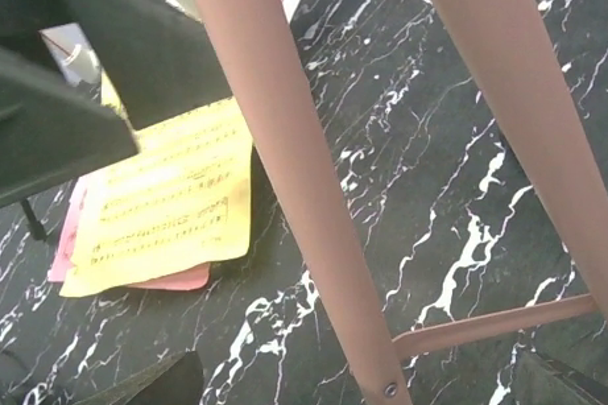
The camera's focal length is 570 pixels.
Between the yellow page near column 168, row 202 and the beige-pink tube near column 260, row 94, which would min() with key set to pixel x return, the beige-pink tube near column 260, row 94 or the yellow page near column 168, row 202?
Answer:
The yellow page.
If a robot asked for the rightmost of the beige-pink tube near column 260, row 94 and the yellow page near column 168, row 202 picked the beige-pink tube near column 260, row 94, did it make a mistake?
Answer:
No.
